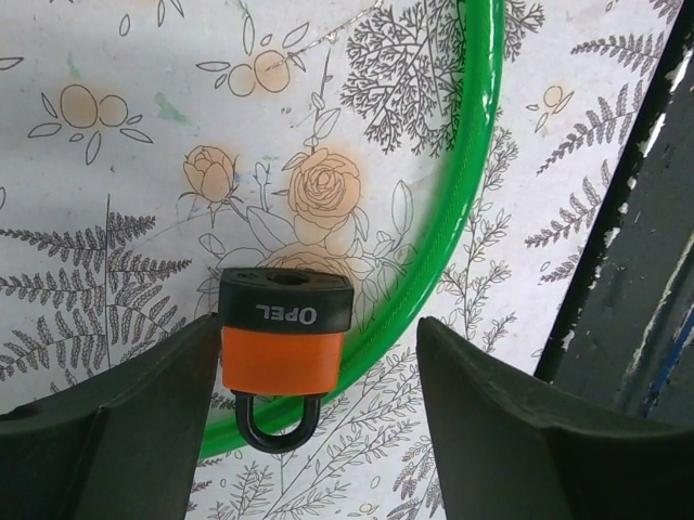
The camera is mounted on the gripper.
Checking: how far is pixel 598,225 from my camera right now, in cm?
19.9 cm
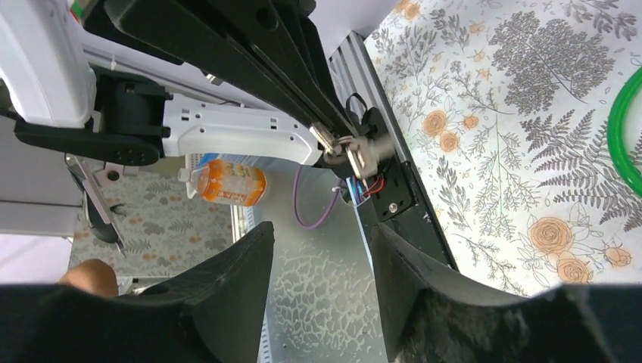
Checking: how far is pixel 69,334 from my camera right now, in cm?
3.5 cm
